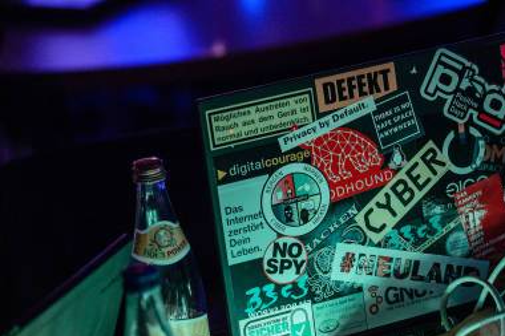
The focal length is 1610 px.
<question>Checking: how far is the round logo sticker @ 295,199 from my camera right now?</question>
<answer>around 147 cm</answer>
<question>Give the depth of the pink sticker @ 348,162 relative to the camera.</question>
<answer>around 148 cm</answer>
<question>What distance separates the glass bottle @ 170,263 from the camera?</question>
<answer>around 152 cm</answer>
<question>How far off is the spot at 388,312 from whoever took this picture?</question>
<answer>around 154 cm</answer>
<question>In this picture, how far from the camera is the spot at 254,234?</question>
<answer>around 146 cm</answer>
